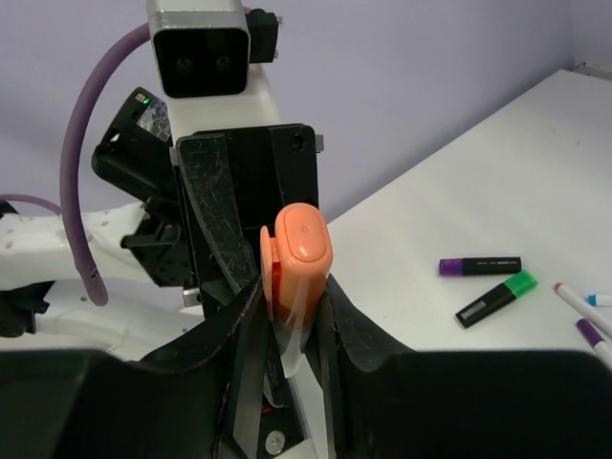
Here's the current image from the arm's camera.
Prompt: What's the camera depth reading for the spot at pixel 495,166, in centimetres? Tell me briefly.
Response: Around 62.8 centimeters.

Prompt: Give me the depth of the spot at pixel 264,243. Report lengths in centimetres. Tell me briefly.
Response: 12.0 centimeters from the camera.

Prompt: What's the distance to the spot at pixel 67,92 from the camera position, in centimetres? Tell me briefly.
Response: It's 49.2 centimeters away.

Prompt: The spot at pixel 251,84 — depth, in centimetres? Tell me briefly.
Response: 19.2 centimeters.

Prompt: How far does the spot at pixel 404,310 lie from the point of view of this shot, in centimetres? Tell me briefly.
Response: The camera is 53.9 centimeters from the spot at pixel 404,310.

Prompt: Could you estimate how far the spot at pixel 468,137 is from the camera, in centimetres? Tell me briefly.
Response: Its depth is about 71.3 centimeters.

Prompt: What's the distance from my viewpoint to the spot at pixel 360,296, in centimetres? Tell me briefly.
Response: The spot at pixel 360,296 sits about 59.4 centimeters away.

